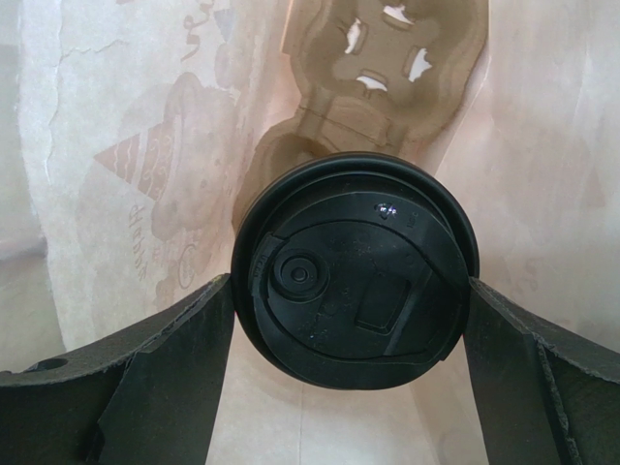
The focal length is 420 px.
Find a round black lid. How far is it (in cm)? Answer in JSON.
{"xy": [356, 254], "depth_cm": 12.7}
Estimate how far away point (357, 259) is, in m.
0.13
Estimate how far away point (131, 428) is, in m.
0.08
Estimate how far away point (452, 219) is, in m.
0.14
